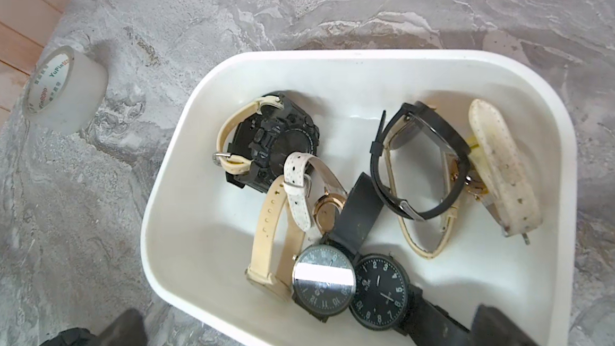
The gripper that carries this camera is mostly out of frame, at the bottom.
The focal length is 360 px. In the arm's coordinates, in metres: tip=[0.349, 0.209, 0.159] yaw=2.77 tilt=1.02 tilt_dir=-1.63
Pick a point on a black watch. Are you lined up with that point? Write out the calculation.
Black watch: pixel (389, 304)
Where the gripper would land, going straight down: (418, 330)
Error right in the picture ≈ -0.018 m
Error up in the picture ≈ 0.012 m
Picture right, in the arm's axes = (cos(yaw), sin(yaw)) = (cos(2.77), sin(2.77)) = (-0.932, 0.363)
Picture up, in the arm's axes = (-sin(yaw), cos(yaw)) = (-0.363, -0.932)
Move = error right · picture right + error up · picture up = -0.018 · (-0.932, 0.363) + 0.012 · (-0.363, -0.932) = (0.012, -0.018) m
Target = tip + move = (0.349, 0.209) + (0.012, -0.018) = (0.361, 0.191) m
Distance to move = √(0.012² + (-0.018)²) = 0.022 m
Lined up (within 0.02 m)? 0.022 ≥ 0.02, so no
